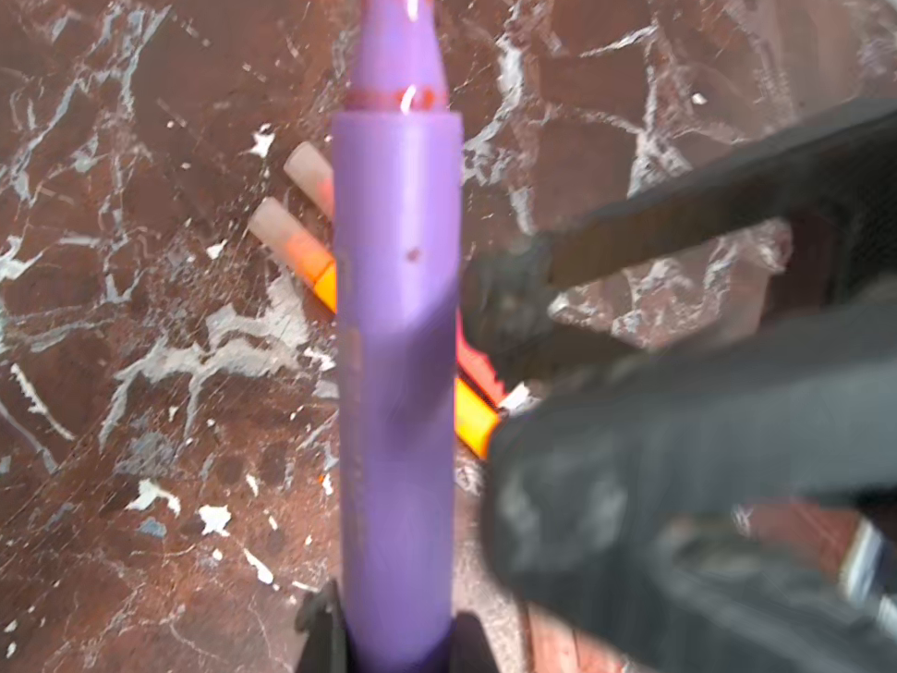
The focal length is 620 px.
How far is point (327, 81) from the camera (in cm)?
28.6
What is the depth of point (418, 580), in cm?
7.7
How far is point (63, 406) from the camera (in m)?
0.216
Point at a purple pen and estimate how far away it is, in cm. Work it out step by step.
Location: (397, 279)
Opposite edges: (338, 338), (455, 338)
Apparent size = 455 - 338 = 117 px
Actual size ~ 1.4 cm
Distance from the camera = focal length * actual size / apparent size = 620 * 1.4 / 117 = 7.4 cm
